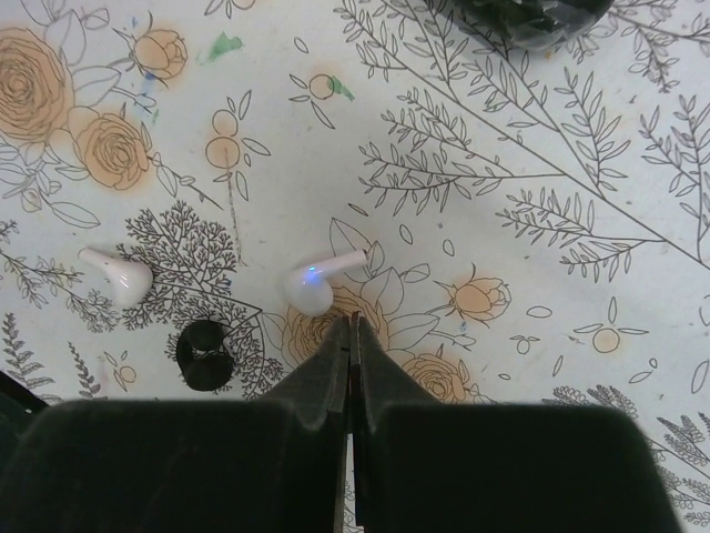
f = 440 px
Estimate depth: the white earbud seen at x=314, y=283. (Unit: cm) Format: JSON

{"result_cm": 15.0}

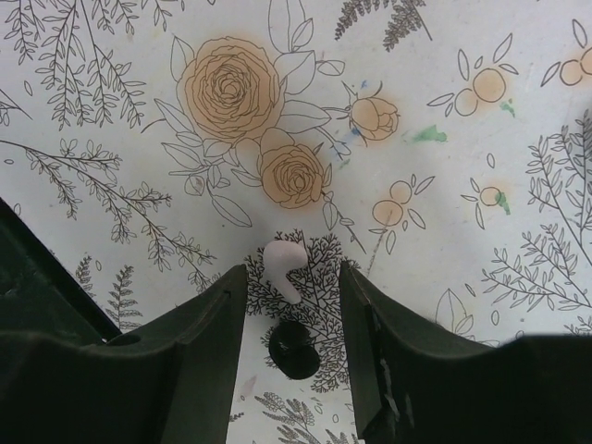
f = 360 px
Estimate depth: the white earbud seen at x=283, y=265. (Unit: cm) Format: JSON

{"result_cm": 16.3}

